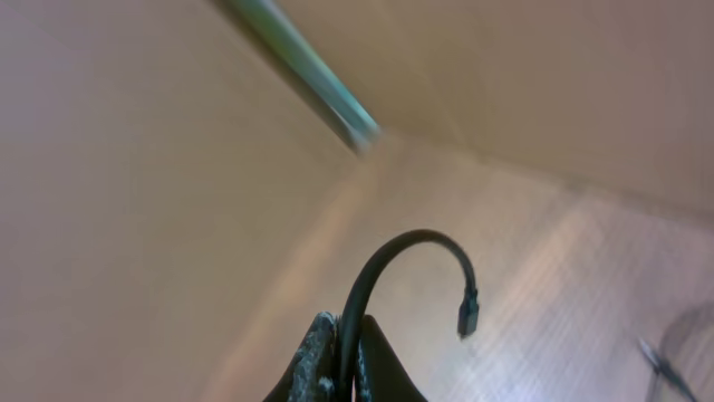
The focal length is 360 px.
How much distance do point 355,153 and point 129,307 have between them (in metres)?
0.442

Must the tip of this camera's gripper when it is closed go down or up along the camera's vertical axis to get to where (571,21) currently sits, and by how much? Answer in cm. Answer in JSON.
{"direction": "up", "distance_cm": 16.3}

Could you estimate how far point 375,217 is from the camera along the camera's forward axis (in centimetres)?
59.7

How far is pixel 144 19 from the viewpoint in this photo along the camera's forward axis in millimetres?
430

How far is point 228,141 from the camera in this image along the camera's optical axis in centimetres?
55.2

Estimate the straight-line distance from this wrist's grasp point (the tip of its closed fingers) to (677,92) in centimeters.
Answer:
31.7

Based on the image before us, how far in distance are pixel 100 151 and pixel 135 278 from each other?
19.4 cm

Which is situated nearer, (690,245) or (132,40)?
(690,245)

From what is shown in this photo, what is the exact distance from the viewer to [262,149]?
1.956 ft

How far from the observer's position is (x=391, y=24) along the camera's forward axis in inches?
15.26

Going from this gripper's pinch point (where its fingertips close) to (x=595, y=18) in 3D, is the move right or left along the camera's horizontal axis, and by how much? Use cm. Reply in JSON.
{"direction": "right", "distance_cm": 16.7}

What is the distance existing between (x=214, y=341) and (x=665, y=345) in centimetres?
64.8

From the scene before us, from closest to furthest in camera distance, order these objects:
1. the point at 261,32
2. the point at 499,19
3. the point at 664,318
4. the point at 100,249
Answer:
the point at 499,19 → the point at 664,318 → the point at 100,249 → the point at 261,32

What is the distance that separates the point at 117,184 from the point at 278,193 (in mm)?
248

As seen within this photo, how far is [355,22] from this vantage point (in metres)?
0.424

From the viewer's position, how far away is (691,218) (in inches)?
14.86

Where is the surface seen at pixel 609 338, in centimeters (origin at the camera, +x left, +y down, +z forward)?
(-26.6, 14.5, 37.3)

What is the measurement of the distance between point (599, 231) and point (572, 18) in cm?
26.4

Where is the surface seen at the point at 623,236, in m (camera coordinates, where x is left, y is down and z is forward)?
(-0.302, 0.041, 0.402)

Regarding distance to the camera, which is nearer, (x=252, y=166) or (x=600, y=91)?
(x=600, y=91)

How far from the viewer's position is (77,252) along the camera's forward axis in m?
0.467

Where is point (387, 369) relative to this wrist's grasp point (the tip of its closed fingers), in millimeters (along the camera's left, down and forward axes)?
(-6, -4, -30)

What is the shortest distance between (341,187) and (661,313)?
47.0 centimetres

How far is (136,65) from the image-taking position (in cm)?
44.1

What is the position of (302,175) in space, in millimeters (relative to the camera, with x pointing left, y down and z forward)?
(94, -43, 670)

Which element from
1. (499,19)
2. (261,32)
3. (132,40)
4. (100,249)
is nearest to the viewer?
(499,19)

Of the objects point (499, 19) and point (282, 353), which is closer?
point (499, 19)
